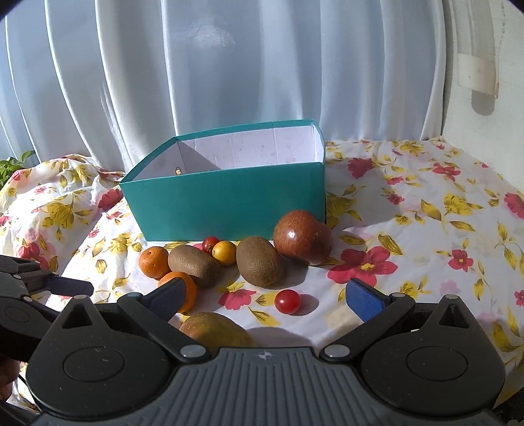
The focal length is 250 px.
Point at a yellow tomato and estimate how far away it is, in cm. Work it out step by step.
Location: (224, 250)
Edge pixels: (223, 265), (224, 240)
Apparent span = sqrt((224 - 223)^2 + (265 - 240)^2) = 25 px
Real span ≈ 3.0 cm
Depth = focal length * real span / apparent span = 250 * 3.0 / 25 = 30.0 cm
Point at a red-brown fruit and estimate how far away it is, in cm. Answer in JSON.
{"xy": [301, 238], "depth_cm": 24.8}
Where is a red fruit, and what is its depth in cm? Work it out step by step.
Location: (288, 300)
Edge pixels: (275, 297), (300, 306)
Apparent span = sqrt((300 - 275)^2 + (306 - 297)^2) = 27 px
Real span ≈ 2.6 cm
Depth = focal length * real span / apparent span = 250 * 2.6 / 27 = 24.1 cm
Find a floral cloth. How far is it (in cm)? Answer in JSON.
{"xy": [424, 222], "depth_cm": 30.9}
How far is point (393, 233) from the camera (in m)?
0.303
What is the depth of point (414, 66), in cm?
44.2
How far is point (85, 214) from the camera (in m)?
0.445
